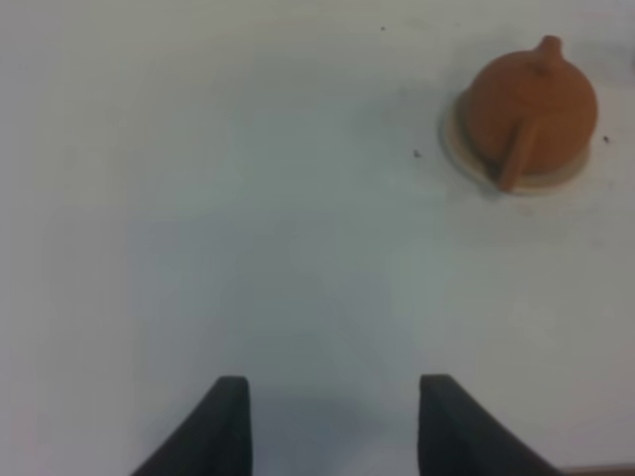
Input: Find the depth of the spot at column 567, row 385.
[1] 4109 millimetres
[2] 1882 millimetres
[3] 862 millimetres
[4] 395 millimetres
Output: 4
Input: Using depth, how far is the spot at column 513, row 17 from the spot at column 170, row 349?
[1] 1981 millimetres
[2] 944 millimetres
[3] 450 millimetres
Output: 3
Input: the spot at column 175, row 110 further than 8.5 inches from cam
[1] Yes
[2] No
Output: 1
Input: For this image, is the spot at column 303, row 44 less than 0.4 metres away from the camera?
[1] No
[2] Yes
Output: 1
